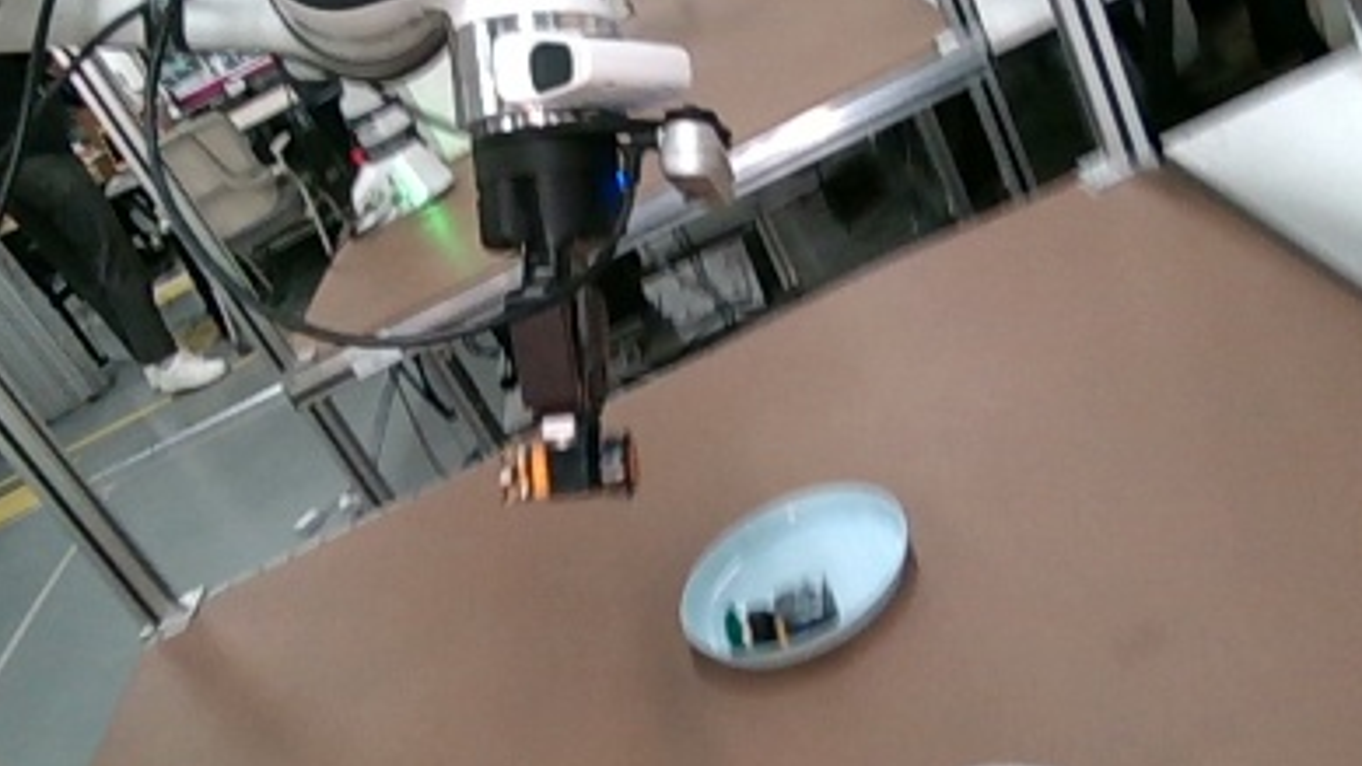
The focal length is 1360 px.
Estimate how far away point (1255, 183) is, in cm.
125.3
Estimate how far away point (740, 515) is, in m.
1.144
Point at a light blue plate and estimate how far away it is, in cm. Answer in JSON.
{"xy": [845, 529], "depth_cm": 102.8}
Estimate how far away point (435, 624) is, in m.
1.216
